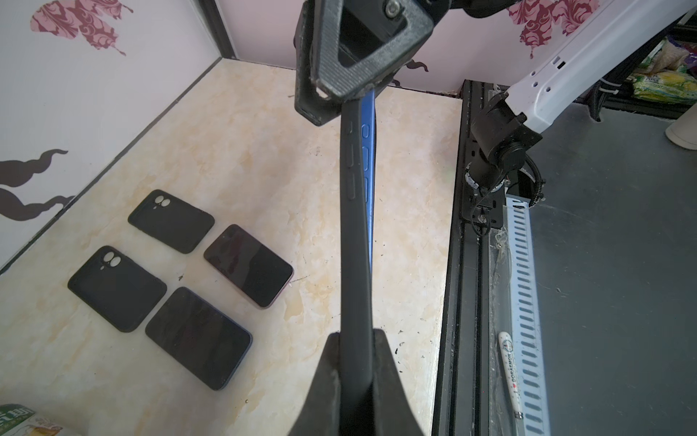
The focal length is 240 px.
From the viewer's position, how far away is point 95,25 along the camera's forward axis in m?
0.493

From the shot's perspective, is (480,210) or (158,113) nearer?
(480,210)

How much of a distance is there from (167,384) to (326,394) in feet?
1.280

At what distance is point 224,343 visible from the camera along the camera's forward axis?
338 mm

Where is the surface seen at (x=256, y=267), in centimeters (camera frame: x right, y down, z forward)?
(-15.4, 9.0, 39.2)

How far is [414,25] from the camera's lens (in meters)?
0.122

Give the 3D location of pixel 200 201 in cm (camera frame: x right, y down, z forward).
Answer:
(-29.2, -1.2, 46.8)

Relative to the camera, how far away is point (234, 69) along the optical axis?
2.298 ft

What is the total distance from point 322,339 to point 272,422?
0.101 meters

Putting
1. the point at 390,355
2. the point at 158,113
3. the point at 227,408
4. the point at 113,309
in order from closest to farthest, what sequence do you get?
the point at 390,355 → the point at 227,408 → the point at 113,309 → the point at 158,113

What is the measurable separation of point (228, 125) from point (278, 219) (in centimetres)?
28.9

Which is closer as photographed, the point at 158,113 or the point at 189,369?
the point at 189,369

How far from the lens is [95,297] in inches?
14.77

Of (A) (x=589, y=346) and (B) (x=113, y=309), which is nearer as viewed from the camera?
(A) (x=589, y=346)

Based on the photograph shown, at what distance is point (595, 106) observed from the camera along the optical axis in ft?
1.849

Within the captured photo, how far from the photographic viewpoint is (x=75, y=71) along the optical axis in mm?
479

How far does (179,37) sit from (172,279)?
0.621 meters

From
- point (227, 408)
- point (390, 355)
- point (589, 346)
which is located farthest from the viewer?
point (589, 346)

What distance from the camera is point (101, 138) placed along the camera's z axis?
0.530 metres

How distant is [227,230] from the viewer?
42.4 cm

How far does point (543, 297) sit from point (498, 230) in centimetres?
11.1

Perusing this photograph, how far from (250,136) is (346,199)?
1.772 feet

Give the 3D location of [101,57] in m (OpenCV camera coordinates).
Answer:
(-0.530, -0.295, 0.512)
